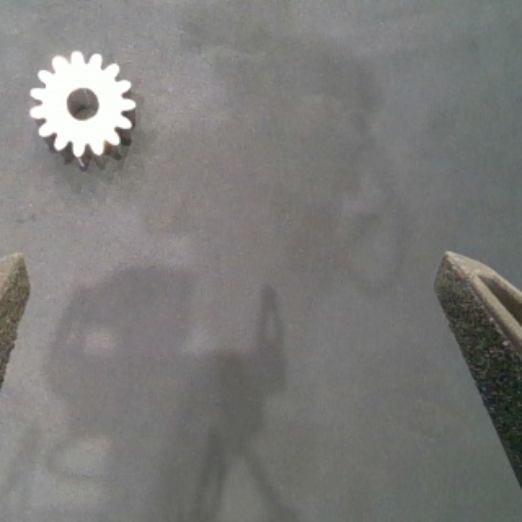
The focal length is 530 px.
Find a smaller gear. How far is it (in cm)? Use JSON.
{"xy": [84, 106], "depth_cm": 27.0}
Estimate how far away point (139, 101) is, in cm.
28.5
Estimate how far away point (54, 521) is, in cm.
29.2
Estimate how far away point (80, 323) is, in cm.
28.8
